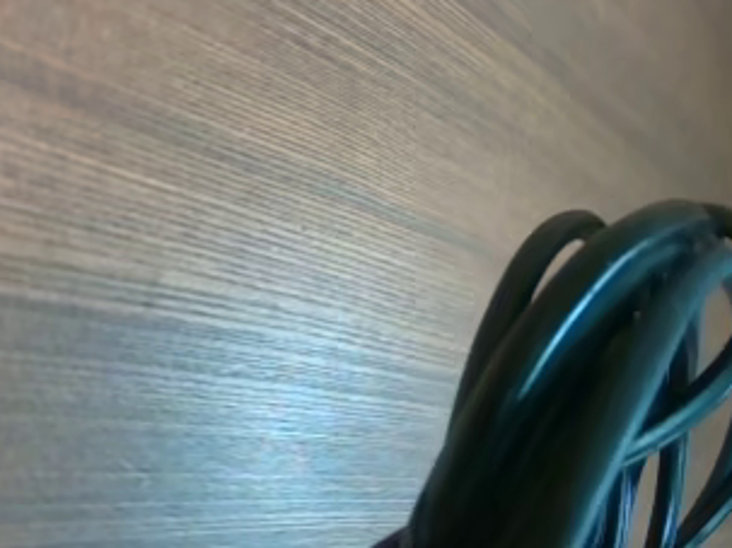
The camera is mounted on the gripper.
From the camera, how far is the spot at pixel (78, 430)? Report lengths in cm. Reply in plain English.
From the lens, the spot at pixel (78, 430) is about 21.7 cm away.

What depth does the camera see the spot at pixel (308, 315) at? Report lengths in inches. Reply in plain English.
In camera coordinates, the spot at pixel (308, 315) has a depth of 10.9 in.

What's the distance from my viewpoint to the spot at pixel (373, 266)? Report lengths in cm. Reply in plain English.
Looking through the camera, the spot at pixel (373, 266) is about 30.0 cm away.

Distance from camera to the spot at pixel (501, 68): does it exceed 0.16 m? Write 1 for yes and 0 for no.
1

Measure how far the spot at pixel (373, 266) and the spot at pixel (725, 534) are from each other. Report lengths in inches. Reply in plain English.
Measured in 3D, the distance from the spot at pixel (373, 266) to the spot at pixel (725, 534) is 17.7 in.

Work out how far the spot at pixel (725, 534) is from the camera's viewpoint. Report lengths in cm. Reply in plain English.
From the viewpoint of this photo, the spot at pixel (725, 534) is 58.5 cm away.

